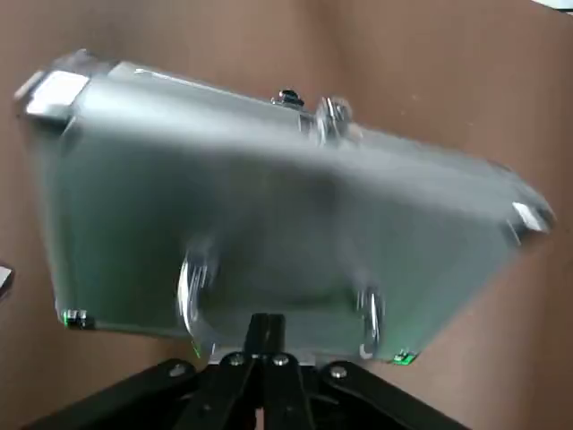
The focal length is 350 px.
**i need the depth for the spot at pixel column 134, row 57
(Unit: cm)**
Approximately 36.0 cm

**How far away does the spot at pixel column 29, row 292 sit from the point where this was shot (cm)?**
Approximately 33.9 cm

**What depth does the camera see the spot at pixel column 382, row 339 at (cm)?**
Approximately 20.2 cm

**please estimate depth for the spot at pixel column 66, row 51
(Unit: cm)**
Approximately 34.6 cm

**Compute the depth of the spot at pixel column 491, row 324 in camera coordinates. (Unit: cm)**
Approximately 46.3 cm

